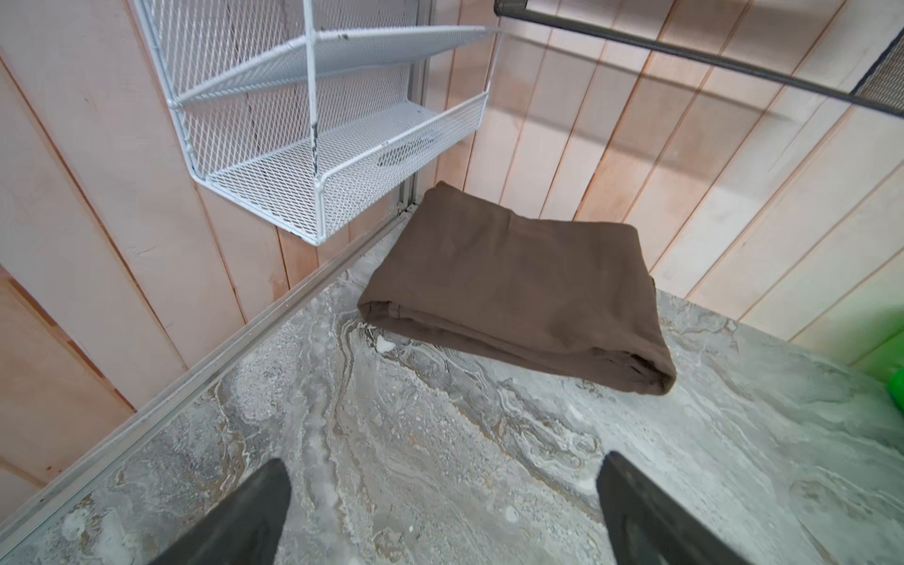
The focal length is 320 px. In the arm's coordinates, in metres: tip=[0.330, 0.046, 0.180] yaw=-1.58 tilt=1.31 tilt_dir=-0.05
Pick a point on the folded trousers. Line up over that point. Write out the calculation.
Folded trousers: at (513, 284)
Where the gripper would land: below the image
Offset right in the image ≈ 0.116 m
Offset up in the image ≈ 0.266 m
Image right, in the arm's axes = (cos(yaw), sin(yaw)) = (cos(-1.58), sin(-1.58)) = (-0.009, -1.000)
Image up, in the arm's axes = (-sin(yaw), cos(yaw)) = (1.000, -0.009)
Move = offset right × image right + offset up × image up = 0.116 × (-0.009, -1.000) + 0.266 × (1.000, -0.009) = (0.265, -0.118) m
Target = tip + move = (0.330, 0.046) + (0.265, -0.118) = (0.595, -0.072) m
Length of the move = √(0.265² + (-0.118)²) = 0.290 m
Lined up to begin with (within 0.02 m)? 0.290 ≥ 0.02, so no
